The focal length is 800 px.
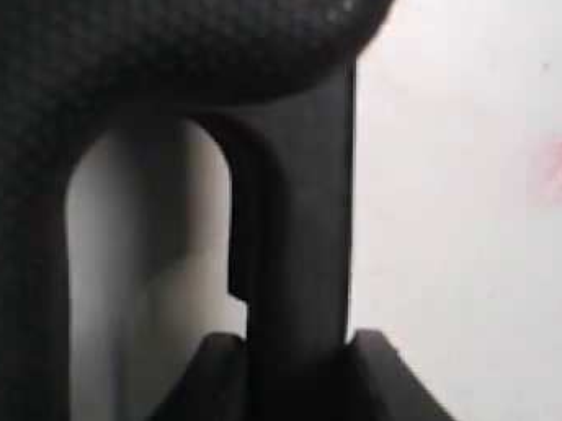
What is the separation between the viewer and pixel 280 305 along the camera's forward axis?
113 millimetres

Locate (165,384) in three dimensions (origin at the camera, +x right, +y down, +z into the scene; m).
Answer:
(-0.020, 0.031, 0.142)

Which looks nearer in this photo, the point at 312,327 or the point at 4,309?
the point at 4,309

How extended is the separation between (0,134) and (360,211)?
0.08m

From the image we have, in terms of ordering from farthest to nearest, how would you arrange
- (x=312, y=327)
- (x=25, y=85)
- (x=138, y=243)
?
1. (x=138, y=243)
2. (x=312, y=327)
3. (x=25, y=85)

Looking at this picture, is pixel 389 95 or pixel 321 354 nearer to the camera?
pixel 321 354

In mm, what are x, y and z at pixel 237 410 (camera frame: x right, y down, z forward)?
(-5, 25, 99)

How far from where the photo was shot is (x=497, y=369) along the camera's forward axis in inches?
6.39

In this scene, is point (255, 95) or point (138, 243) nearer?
point (255, 95)

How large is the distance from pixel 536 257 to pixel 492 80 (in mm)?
37

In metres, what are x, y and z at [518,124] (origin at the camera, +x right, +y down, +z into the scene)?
(0.046, -0.017, 0.155)

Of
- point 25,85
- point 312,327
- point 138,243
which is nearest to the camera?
point 25,85

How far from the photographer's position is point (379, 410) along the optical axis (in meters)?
0.09

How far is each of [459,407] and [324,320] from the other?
2.36 inches

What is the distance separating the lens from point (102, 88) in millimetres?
79

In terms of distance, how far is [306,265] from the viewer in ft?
0.37

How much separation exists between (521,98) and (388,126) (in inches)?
1.15

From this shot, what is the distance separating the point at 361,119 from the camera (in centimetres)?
14.4

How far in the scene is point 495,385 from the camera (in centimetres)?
16.3

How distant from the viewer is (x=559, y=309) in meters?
0.17

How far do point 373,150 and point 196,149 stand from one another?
0.106 ft

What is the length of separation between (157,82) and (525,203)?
0.324ft

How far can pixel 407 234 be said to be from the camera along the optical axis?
5.88 inches
